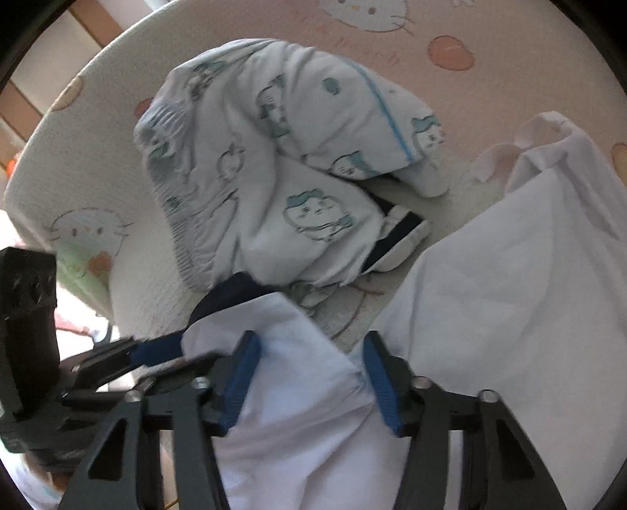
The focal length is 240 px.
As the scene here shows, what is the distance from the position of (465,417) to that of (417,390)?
2.1 cm

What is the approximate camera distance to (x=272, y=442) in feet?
0.334

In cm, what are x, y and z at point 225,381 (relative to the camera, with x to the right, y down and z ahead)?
(-3.1, 4.0, 7.4)

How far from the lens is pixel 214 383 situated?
0.073 meters

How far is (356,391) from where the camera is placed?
0.105 m

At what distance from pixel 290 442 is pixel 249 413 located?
0.028 meters

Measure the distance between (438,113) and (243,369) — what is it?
0.243m

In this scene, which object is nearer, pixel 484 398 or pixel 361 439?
pixel 484 398

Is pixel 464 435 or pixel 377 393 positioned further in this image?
pixel 377 393

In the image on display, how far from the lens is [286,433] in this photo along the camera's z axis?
10.4cm

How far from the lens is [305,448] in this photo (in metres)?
0.102

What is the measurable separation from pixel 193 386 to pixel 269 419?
0.164 feet

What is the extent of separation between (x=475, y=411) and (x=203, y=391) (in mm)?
91

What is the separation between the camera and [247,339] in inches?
4.16

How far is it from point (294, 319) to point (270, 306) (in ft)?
0.043

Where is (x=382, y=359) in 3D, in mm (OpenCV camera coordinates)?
(28, 38, 90)

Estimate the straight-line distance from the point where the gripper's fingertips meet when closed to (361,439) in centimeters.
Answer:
6.5

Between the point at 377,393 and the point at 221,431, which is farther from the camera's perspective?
the point at 377,393

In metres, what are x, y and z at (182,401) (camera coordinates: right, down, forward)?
(-0.042, 0.043, 0.061)

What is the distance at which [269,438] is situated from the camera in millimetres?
102

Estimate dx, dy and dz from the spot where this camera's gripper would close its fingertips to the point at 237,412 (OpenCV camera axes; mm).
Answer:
(-28, 15, -58)

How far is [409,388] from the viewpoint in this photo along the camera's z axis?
0.071 m

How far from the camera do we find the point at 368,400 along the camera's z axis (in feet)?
0.345

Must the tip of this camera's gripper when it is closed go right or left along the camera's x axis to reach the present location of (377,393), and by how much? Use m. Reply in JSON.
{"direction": "right", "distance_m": 0.024}
